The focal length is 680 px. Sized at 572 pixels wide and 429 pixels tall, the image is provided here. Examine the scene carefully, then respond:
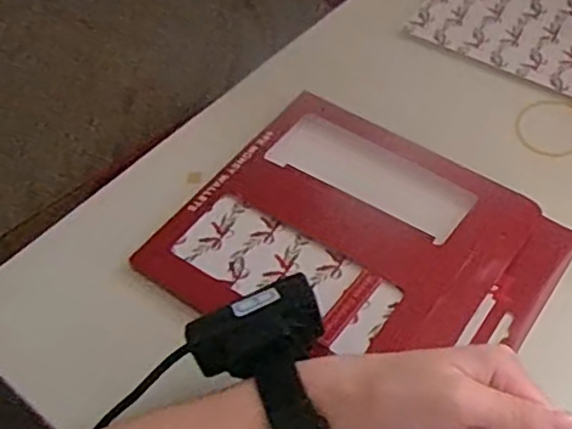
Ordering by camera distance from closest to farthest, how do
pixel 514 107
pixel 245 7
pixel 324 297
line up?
1. pixel 324 297
2. pixel 514 107
3. pixel 245 7

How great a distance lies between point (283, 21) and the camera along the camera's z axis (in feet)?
2.83

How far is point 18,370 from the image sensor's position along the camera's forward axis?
43.4cm

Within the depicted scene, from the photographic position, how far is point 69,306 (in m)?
0.45

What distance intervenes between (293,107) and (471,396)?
29.4 centimetres

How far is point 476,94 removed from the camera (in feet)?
1.79

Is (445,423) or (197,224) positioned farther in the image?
(197,224)

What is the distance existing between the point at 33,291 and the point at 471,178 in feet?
0.99

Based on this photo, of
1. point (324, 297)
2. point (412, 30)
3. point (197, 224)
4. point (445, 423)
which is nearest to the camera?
point (445, 423)

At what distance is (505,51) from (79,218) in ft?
1.20

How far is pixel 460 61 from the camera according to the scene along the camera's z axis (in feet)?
1.86

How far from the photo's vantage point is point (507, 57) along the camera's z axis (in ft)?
1.85

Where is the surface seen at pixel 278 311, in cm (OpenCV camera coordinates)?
(-0.3, 5.0, 34.9)

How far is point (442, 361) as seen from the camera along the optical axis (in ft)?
1.00

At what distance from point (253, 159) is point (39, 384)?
0.21 m

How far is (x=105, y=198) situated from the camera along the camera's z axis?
491mm

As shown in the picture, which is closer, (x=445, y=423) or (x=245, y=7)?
(x=445, y=423)

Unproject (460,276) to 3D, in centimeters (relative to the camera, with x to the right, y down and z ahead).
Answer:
(10.9, 3.9, 41.8)

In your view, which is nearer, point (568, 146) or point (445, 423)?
point (445, 423)

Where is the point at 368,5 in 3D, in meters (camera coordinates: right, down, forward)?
(0.075, -0.187, 0.614)

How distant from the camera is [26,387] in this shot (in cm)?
43.5

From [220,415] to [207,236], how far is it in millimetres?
151

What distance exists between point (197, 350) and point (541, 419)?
0.17 m
